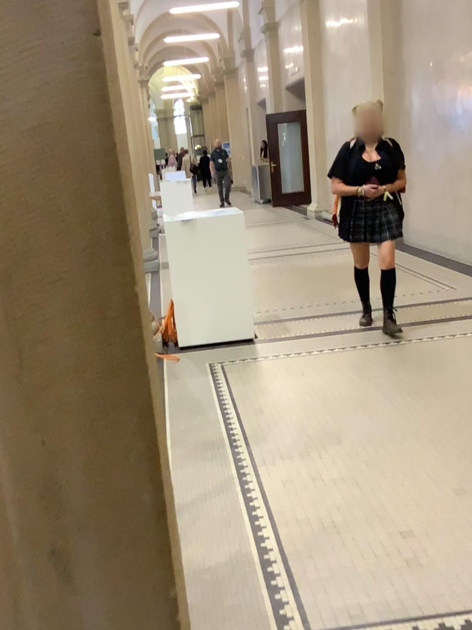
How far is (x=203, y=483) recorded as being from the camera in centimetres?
317

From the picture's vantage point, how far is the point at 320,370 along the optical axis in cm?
461

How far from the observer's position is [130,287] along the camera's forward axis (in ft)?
2.61

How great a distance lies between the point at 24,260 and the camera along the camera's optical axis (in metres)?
0.78

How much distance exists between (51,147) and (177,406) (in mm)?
3471

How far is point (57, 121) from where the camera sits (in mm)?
753

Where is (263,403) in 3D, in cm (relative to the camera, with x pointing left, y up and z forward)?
(-16, -52, 412)

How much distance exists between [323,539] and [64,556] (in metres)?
1.92

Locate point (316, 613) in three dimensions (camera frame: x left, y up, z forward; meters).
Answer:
(-0.26, -0.95, 2.22)

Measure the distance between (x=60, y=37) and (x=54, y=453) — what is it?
1.53 ft

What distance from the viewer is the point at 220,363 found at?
493 centimetres

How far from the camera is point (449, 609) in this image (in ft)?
7.17

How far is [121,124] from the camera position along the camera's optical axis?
80 cm

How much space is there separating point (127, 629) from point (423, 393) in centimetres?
336

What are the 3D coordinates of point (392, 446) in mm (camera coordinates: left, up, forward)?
(-753, -632, 3386)

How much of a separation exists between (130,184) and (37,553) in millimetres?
467

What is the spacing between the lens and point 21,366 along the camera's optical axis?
81cm

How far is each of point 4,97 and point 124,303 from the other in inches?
9.9
